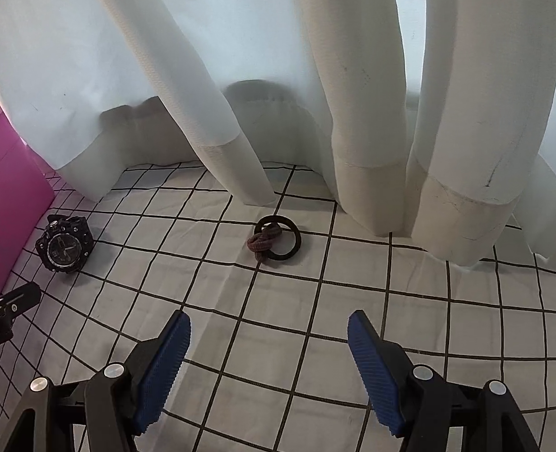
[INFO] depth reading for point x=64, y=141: 24.5 centimetres
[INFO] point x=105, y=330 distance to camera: 18.6 centimetres
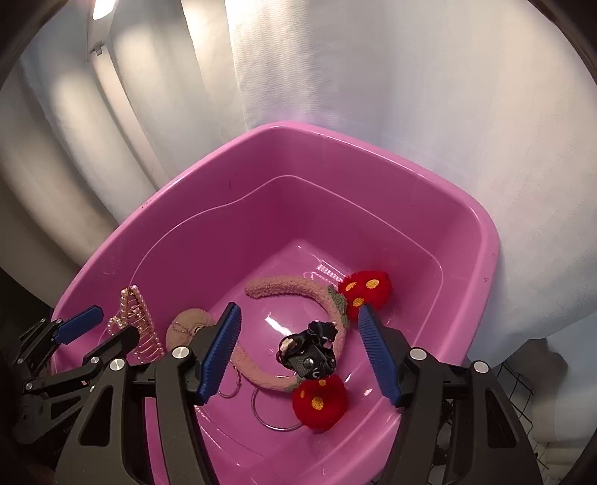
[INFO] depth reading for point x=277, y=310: 30.2 centimetres
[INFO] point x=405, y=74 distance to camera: 13.8 centimetres
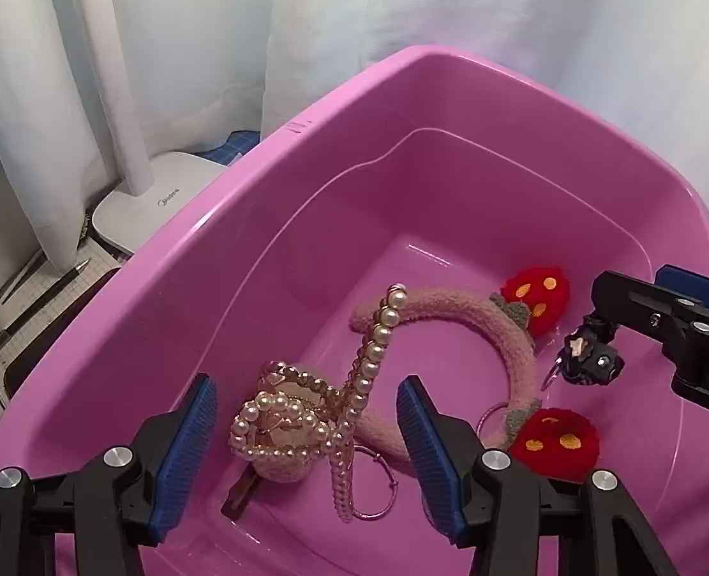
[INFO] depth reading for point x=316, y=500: 23.9 centimetres
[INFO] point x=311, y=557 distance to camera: 21.7 centimetres
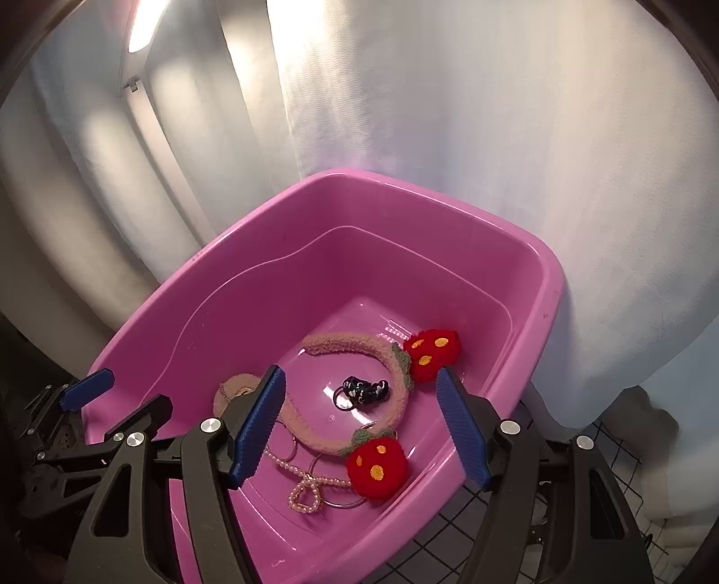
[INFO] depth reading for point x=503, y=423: 7.4 centimetres
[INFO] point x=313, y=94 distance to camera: 18.5 centimetres
